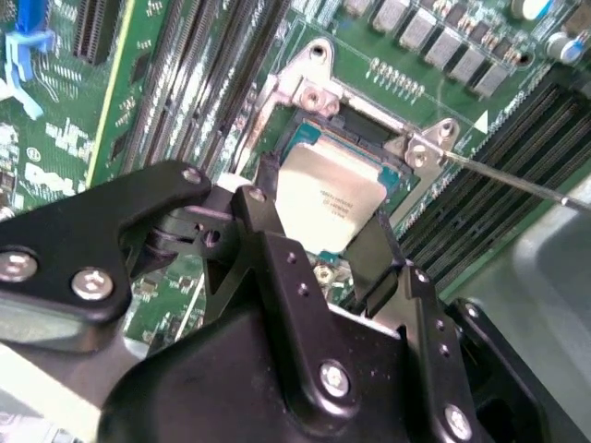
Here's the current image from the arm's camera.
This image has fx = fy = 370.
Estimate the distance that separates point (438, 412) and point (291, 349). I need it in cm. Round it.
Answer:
3
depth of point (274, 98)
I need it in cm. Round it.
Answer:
13
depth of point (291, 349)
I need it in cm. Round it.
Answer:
7
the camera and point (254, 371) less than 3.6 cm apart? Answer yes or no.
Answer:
no
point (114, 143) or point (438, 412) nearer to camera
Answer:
point (438, 412)
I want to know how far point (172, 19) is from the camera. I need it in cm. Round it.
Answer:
12
